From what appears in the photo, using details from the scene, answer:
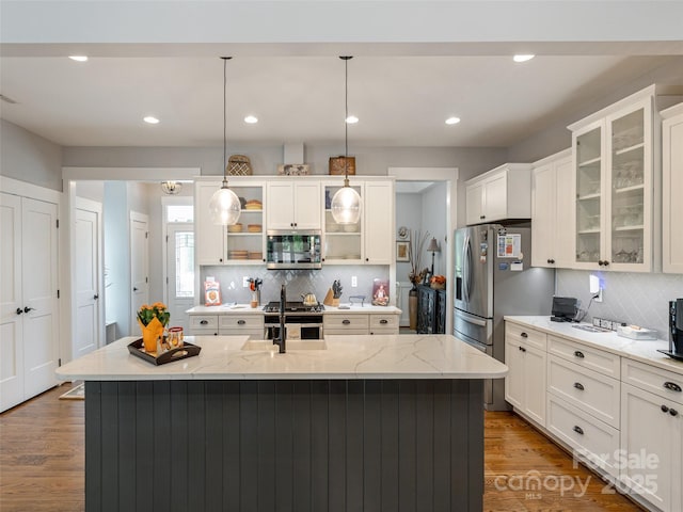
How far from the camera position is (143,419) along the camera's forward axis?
2.04 metres

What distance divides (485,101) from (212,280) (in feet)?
11.4

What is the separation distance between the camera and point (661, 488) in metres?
2.10

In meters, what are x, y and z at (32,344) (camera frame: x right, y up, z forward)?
(-3.31, -0.94, 4.08)

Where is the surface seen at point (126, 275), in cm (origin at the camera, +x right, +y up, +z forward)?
(-340, -31, 602)

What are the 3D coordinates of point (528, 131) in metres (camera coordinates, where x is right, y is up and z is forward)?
(2.00, 1.33, 4.06)

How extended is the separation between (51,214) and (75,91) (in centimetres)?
200

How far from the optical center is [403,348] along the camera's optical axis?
7.84 ft

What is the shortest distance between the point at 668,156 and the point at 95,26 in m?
3.21

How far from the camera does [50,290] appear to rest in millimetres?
4371

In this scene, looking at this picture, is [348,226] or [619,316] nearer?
[619,316]

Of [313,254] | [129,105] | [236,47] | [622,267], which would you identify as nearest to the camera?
[236,47]

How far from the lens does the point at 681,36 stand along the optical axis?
181cm

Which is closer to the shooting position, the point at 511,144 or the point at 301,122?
the point at 301,122

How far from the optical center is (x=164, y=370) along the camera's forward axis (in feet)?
6.24

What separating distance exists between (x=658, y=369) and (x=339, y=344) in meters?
1.81

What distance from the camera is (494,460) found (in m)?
2.88

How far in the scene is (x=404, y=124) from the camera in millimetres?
3846

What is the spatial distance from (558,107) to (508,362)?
7.81 feet

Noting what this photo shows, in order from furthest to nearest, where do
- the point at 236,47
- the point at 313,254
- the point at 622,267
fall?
the point at 313,254 > the point at 622,267 > the point at 236,47

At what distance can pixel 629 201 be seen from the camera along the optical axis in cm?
256

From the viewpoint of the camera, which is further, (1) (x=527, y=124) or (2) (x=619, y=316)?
(1) (x=527, y=124)

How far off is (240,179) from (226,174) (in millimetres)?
244
